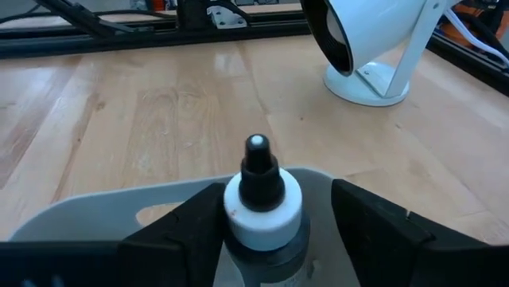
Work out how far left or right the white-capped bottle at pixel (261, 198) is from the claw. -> 0.009 meters to the left
